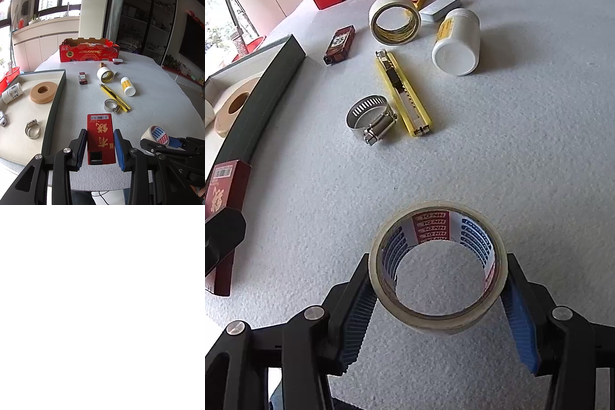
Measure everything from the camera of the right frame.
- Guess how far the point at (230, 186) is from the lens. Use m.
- 0.115 metres.
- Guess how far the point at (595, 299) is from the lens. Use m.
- 0.108 metres.
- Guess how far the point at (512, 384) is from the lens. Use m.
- 0.103 metres.
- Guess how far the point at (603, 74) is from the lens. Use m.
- 0.157 metres.
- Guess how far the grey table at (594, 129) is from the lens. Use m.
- 0.143 metres.
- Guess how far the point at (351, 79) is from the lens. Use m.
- 0.235 metres.
